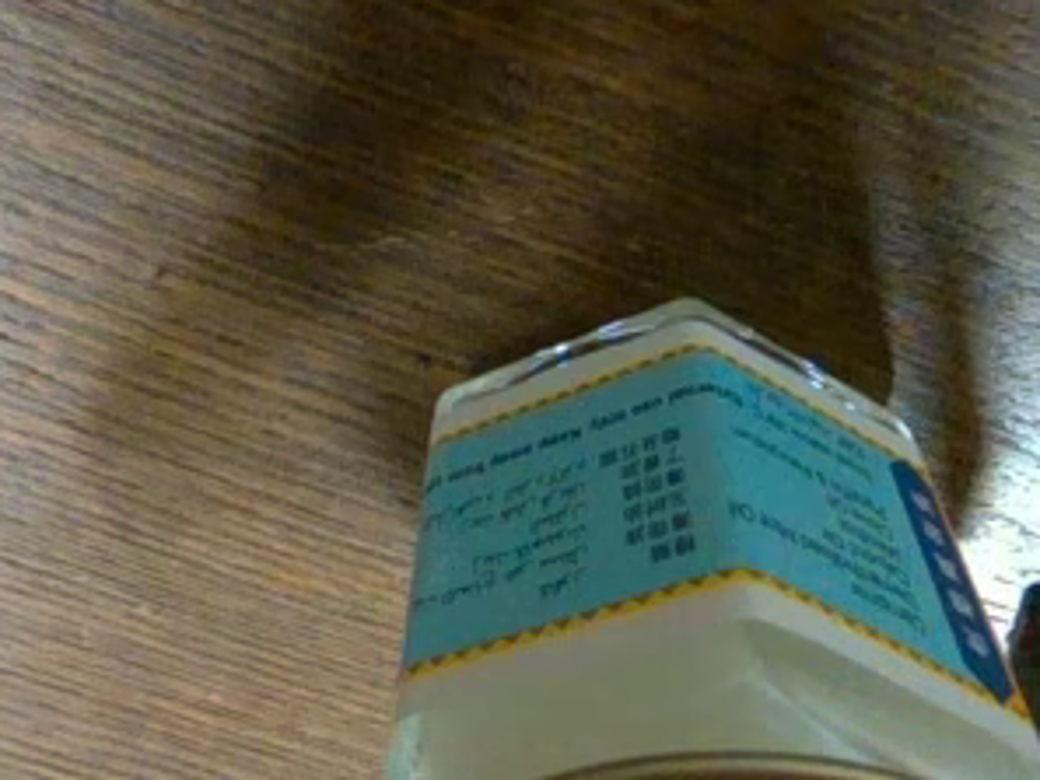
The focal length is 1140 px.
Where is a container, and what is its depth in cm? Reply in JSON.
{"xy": [709, 701], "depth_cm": 5.9}
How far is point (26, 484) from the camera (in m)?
0.106
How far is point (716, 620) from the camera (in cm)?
6.2
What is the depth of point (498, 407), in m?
0.091
